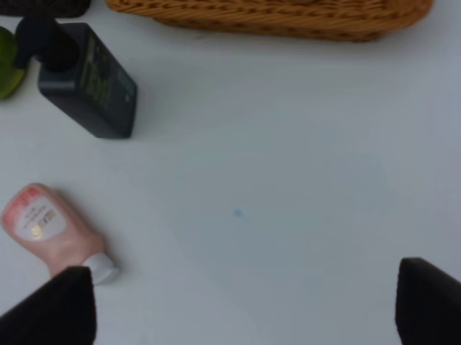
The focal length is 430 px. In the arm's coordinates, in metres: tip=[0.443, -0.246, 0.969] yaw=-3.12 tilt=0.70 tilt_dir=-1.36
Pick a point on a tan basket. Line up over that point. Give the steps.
Tan basket: at (288, 17)
Spot straight below the gripper: (284, 298)
Gap right in the picture ≈ 0.014 m
Gap up in the picture ≈ 0.232 m
Picture right, in the arm's axes = (cos(yaw), sin(yaw)) = (cos(-3.12), sin(-3.12)) = (-1.000, -0.022)
Picture up, in the arm's axes = (-sin(yaw), cos(yaw)) = (0.022, -1.000)
Move = gap right · picture right + gap up · picture up = 0.014 · (-1.000, -0.022) + 0.232 · (0.022, -1.000) = (-0.009, -0.232) m
Target = tip + move = (0.443, -0.246) + (-0.009, -0.232) = (0.434, -0.478) m
Length of the move = √((-0.009)² + (-0.232)²) = 0.232 m
Lined up before moving (within 0.02 m)? 0.232 ≥ 0.02, so no
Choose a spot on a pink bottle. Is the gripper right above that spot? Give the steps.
Pink bottle: at (47, 230)
Spot straight below the gripper: (284, 298)
Gap right in the picture ≈ -0.201 m
Gap up in the picture ≈ 0.058 m
Picture right, in the arm's axes = (cos(yaw), sin(yaw)) = (cos(-3.12), sin(-3.12)) = (-1.000, -0.022)
Picture up, in the arm's axes = (-sin(yaw), cos(yaw)) = (0.022, -1.000)
Move = gap right · picture right + gap up · picture up = -0.201 · (-1.000, -0.022) + 0.058 · (0.022, -1.000) = (0.202, -0.054) m
Target = tip + move = (0.443, -0.246) + (0.202, -0.054) = (0.645, -0.300) m
Length of the move = √(0.202² + (-0.054)²) = 0.209 m
Lined up (within 0.02 m)? 0.209 ≥ 0.02, so no
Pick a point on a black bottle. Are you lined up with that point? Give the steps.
Black bottle: at (90, 82)
Spot straight below the gripper: (284, 298)
Gap right in the picture ≈ -0.146 m
Gap up in the picture ≈ 0.168 m
Picture right, in the arm's axes = (cos(yaw), sin(yaw)) = (cos(-3.12), sin(-3.12)) = (-1.000, -0.022)
Picture up, in the arm's axes = (-sin(yaw), cos(yaw)) = (0.022, -1.000)
Move = gap right · picture right + gap up · picture up = -0.146 · (-1.000, -0.022) + 0.168 · (0.022, -1.000) = (0.150, -0.165) m
Target = tip + move = (0.443, -0.246) + (0.150, -0.165) = (0.593, -0.411) m
Length of the move = √(0.150² + (-0.165)²) = 0.223 m
Lined up (within 0.02 m)? 0.223 ≥ 0.02, so no
